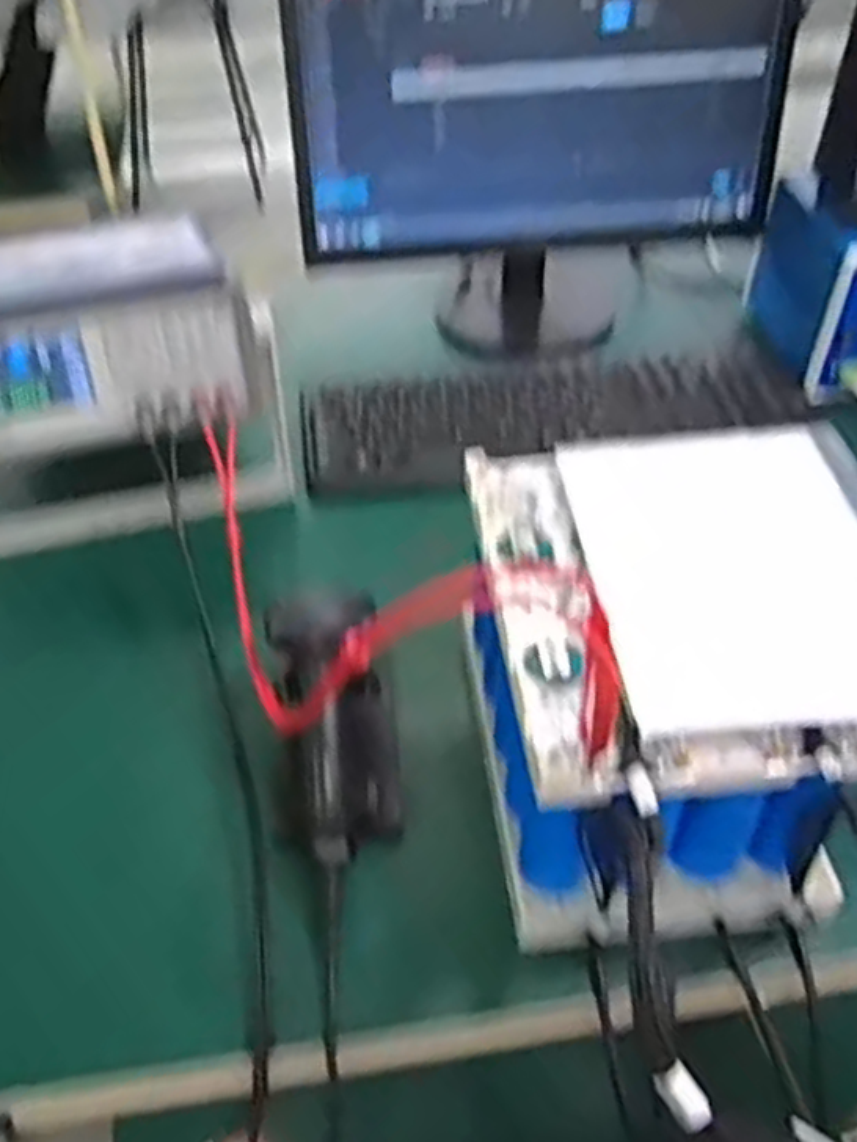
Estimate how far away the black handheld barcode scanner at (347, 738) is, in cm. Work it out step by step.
Edge pixels: (315, 591), (349, 864)
True span ≈ 16.4 cm
Span in pixels = √((349 - 315)² + (864 - 591)²) = 275 px
Focal length ≈ 1000 px
Distance from the camera = focal length × true span / span in pixels = 1000 × 16.4 / 275 = 59.6 cm
